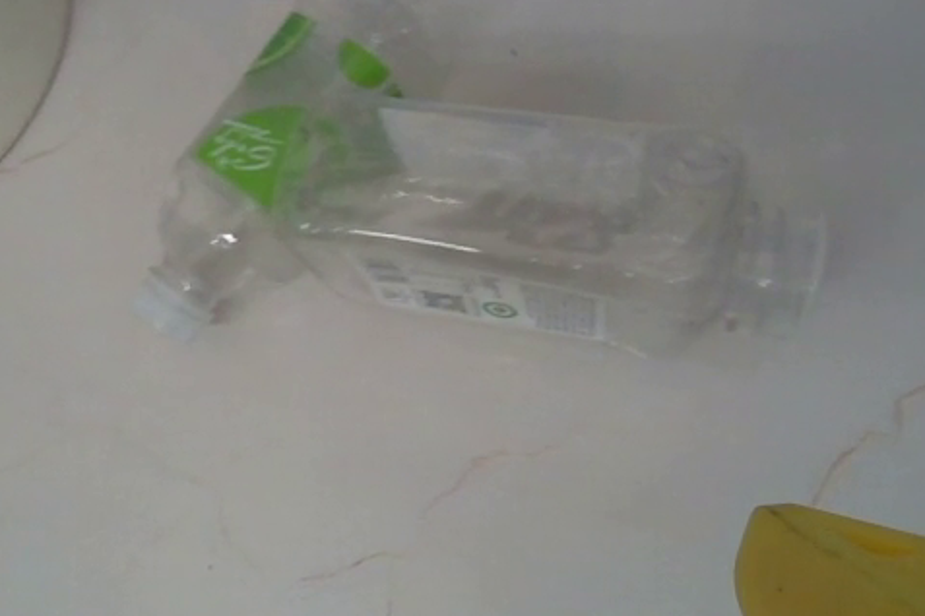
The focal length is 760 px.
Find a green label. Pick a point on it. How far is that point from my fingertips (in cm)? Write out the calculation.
Where the fingertips would meet: at (362, 539), depth ≈ 9.4 cm
Green label: at (249, 150), depth ≈ 29.2 cm
Forward = object depth - fingertip depth = 29.2 - 9.4 = 19.8 cm
Right of the fingertips ≈ -4.0 cm
Down from the fingertips ≈ -7.9 cm
Distance = √(forward² + right² + down²) = √(19.8² + (-4.0)² + (-7.9)²) = 21.7 cm
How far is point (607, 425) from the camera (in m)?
0.274
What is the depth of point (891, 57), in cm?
28.0
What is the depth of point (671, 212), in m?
0.209
